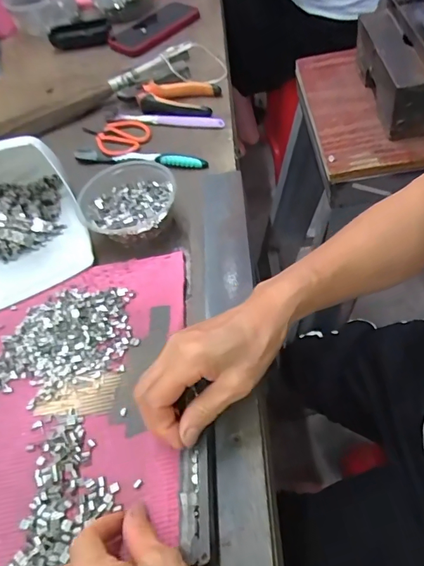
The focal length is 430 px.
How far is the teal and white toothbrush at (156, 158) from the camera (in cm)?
56.2
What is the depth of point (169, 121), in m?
0.611
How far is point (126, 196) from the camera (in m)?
0.459
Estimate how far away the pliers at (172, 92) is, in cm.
63.8
